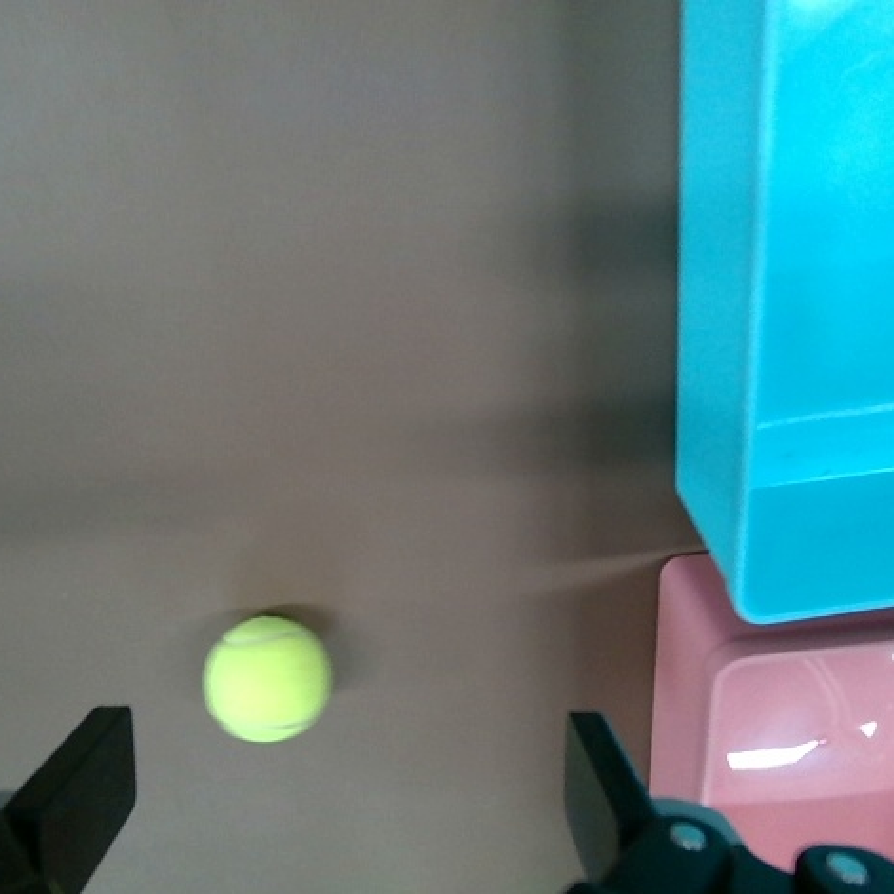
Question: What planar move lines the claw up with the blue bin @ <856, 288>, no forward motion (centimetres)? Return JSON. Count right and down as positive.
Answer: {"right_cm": 23.8, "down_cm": -12.1}

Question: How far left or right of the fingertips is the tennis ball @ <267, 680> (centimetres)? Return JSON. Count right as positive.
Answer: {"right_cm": -6.1}

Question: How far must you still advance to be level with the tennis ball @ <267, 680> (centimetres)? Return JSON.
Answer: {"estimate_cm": 22.7}

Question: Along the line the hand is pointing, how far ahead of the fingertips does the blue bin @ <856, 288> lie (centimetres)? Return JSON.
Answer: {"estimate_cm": 21.2}

